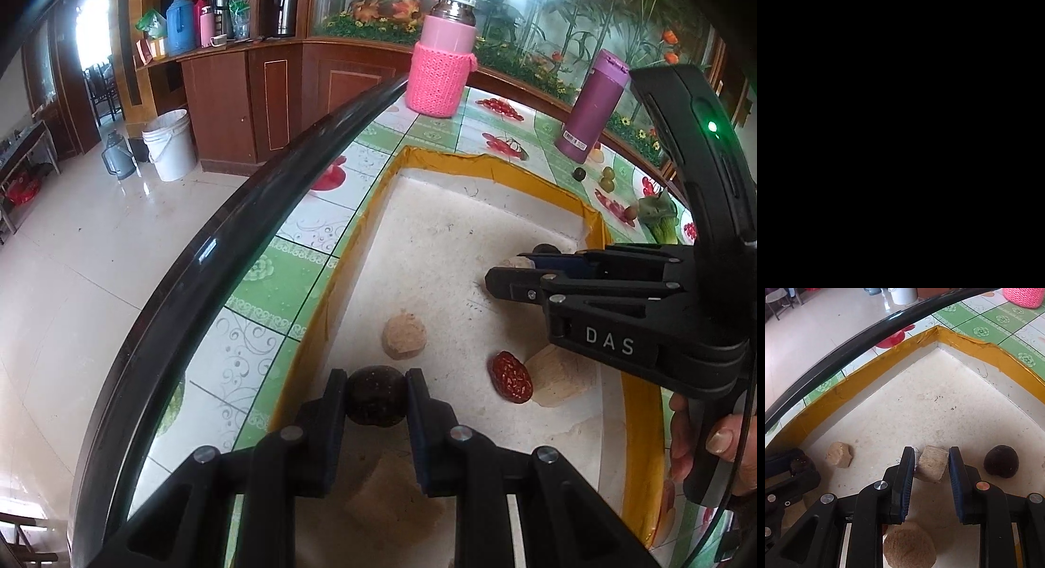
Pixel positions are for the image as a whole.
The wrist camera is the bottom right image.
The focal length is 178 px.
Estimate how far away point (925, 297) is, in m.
1.422
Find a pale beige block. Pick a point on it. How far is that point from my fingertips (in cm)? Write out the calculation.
Where the fingertips would meet: at (930, 454), depth ≈ 12.9 cm
Pale beige block: at (932, 469), depth ≈ 11.1 cm
Ahead = object depth - fingertip depth = 11.1 - 12.9 = -1.8 cm
Right of the fingertips ≈ 0.1 cm
Down from the fingertips ≈ 0.5 cm
Straight-line distance = sqrt(ahead^2 + right^2 + down^2) = sqrt((-1.8)^2 + 0.1^2 + 0.5^2) = 1.9 cm
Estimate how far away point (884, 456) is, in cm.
13.9
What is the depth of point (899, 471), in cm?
8.9
